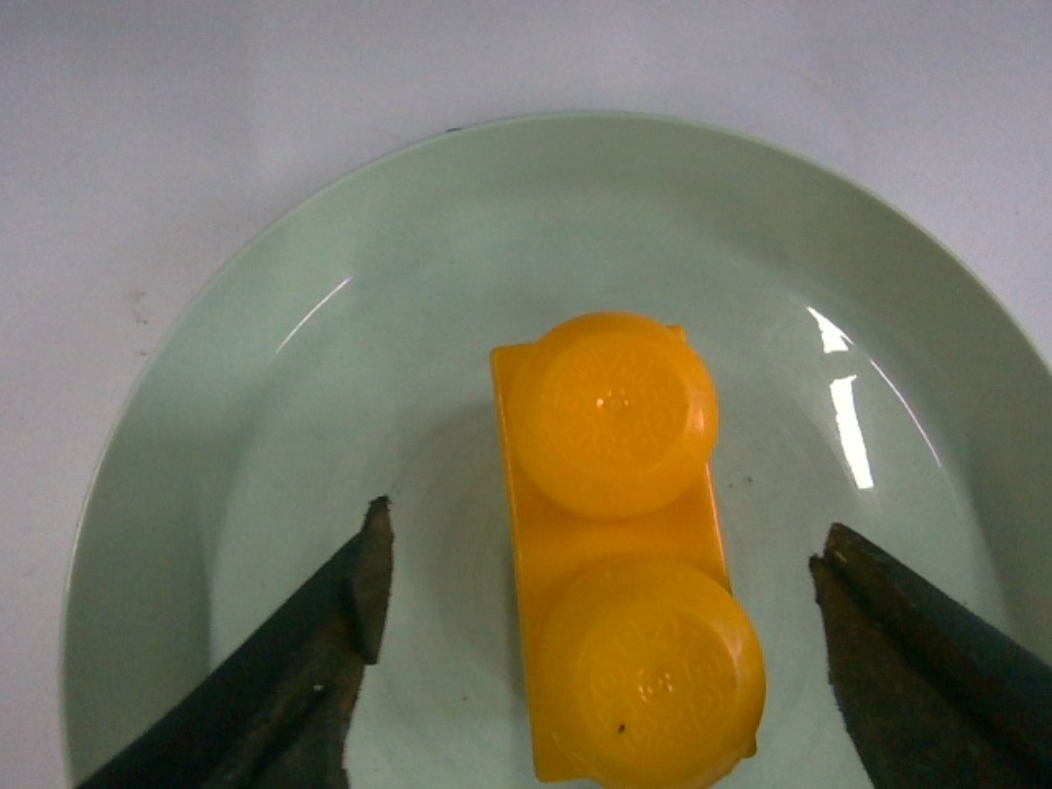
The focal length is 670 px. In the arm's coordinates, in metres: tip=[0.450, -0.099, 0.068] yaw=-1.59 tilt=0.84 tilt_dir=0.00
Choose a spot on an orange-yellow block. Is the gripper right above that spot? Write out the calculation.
Orange-yellow block: at (622, 553)
Where the gripper would land: (598, 560)
Gap right in the picture ≈ 0.003 m
Gap up in the picture ≈ 0.000 m
Picture right, in the arm's axes = (cos(yaw), sin(yaw)) = (cos(-1.59), sin(-1.59)) = (-0.019, -1.000)
Picture up, in the arm's axes = (-sin(yaw), cos(yaw)) = (1.000, -0.019)
Move = gap right * picture right + gap up * picture up = 0.003 * (-0.019, -1.000) + 0.000 * (1.000, -0.019) = (0.000, -0.003) m
Target = tip + move = (0.450, -0.099) + (0.000, -0.003) = (0.450, -0.102) m
Length of the move = sqrt(0.000^2 + (-0.003)^2) = 0.003 m
Lined up (within 0.02 m)? 0.003 < 0.02, so yes
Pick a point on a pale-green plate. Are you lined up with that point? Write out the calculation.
Pale-green plate: at (249, 413)
Where the gripper would land: (598, 560)
Gap right in the picture ≈ -0.067 m
Gap up in the picture ≈ 0.032 m
Picture right, in the arm's axes = (cos(yaw), sin(yaw)) = (cos(-1.59), sin(-1.59)) = (-0.019, -1.000)
Picture up, in the arm's axes = (-sin(yaw), cos(yaw)) = (1.000, -0.019)
Move = gap right * picture right + gap up * picture up = -0.067 * (-0.019, -1.000) + 0.032 * (1.000, -0.019) = (0.033, 0.066) m
Target = tip + move = (0.450, -0.099) + (0.033, 0.066) = (0.483, -0.033) m
Length of the move = sqrt(0.033^2 + 0.066^2) = 0.074 m
Lined up (within 0.02 m)? 0.074 >= 0.02, so no
